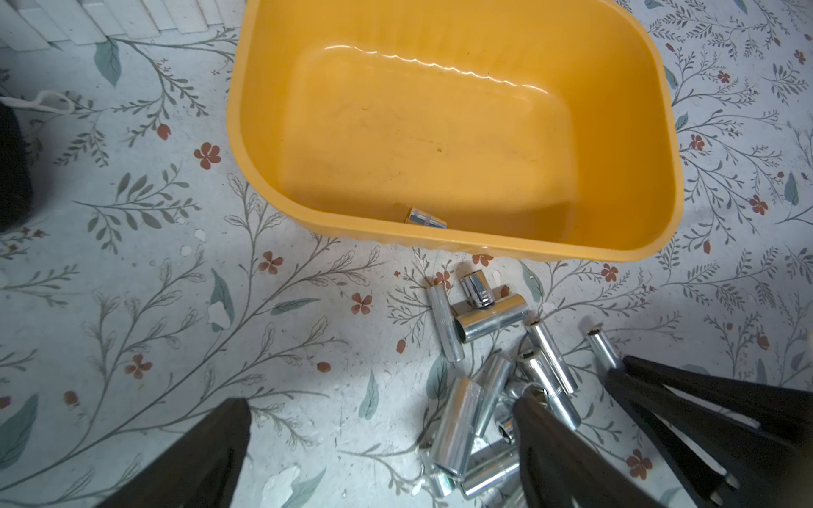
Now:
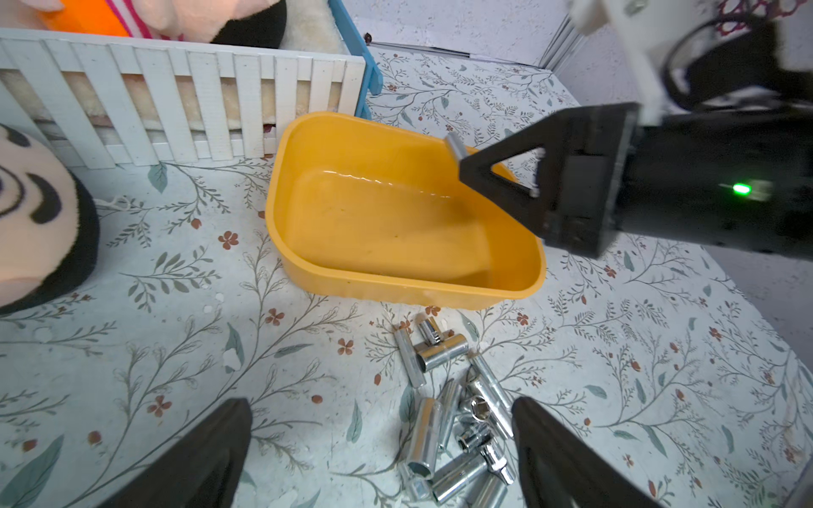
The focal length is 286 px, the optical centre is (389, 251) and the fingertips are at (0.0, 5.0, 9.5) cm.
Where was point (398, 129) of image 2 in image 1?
out of view
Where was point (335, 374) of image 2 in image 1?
[348, 338]
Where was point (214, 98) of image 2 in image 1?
out of view
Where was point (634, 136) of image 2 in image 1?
out of view
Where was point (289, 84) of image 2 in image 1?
out of view
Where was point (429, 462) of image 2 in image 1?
[458, 464]
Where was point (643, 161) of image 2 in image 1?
out of view
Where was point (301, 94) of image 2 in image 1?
out of view
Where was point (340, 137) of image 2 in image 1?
out of view
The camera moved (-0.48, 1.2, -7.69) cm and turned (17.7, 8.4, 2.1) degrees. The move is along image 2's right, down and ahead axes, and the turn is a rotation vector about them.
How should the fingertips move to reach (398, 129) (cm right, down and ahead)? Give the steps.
Match in image 1: out of view, so can't triangulate
Depth ≈ 28.9 cm
Right of the camera ≈ 1.0 cm
Down from the camera ≈ -11.6 cm
Offset = (right, down, depth) - fingertips = (1.0, -11.6, 28.9) - (0.0, 5.0, 9.5) = (1.0, -16.6, 19.4) cm
Between the fingers? no
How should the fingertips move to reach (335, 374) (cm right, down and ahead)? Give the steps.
Match in image 1: (348, 338)
Lens distortion: small
Without the rotation = (348, 338) rotated by (-17.7, -8.4, -2.1) degrees = (299, 457)
Disparity in y = 457 - 374 = 83 px
Pixels from centre = 457 - 251 = 206 px
Depth = (focal length * move down - pixels from centre * move ahead) / disparity = (286 * 1.2 - 206 * (-7.69)) / 83 = (343.2 - (-1584.14)) / 83 = 1927.34 / 83 = 23.2 cm
Right of the camera ≈ -4.3 cm
Down from the camera ≈ 9.3 cm
Offset = (right, down, depth) - fingertips = (-4.3, 9.3, 23.2) - (0.0, 5.0, 9.5) = (-4.3, 4.3, 13.7) cm
Between the fingers? no
